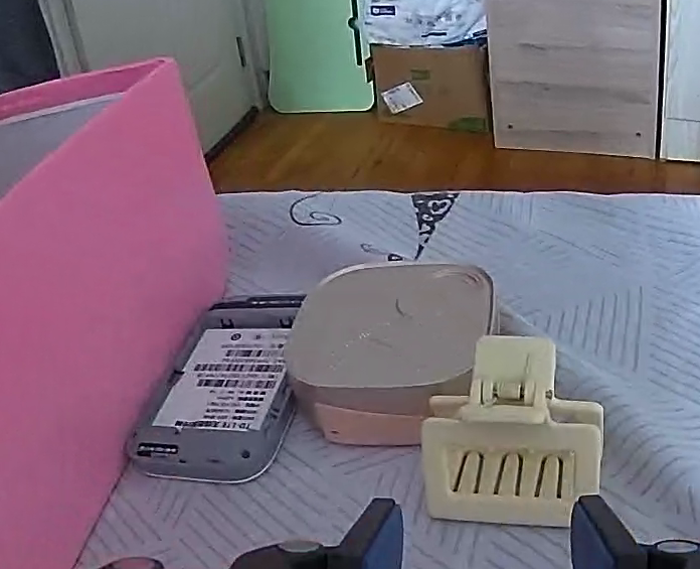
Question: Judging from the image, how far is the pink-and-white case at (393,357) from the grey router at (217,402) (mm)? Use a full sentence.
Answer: The grey router at (217,402) lies at a distance from the pink-and-white case at (393,357) of about 74 millimetres.

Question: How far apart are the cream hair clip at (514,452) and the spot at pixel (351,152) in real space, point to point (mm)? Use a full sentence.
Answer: The distance of the cream hair clip at (514,452) from the spot at pixel (351,152) is about 2017 millimetres.

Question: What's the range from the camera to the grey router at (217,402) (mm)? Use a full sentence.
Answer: Relative to the camera, the grey router at (217,402) sits at a depth of 274 millimetres.

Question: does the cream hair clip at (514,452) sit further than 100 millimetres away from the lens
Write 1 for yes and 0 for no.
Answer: 1

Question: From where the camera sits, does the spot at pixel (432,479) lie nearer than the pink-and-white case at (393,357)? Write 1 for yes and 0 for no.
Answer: 1

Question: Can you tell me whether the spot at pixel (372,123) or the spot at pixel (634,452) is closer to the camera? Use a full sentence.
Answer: Of the spot at pixel (634,452) and the spot at pixel (372,123), the one nearer the lens is the spot at pixel (634,452).

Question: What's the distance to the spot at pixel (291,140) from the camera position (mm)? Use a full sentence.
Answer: Relative to the camera, the spot at pixel (291,140) sits at a depth of 2319 millimetres.

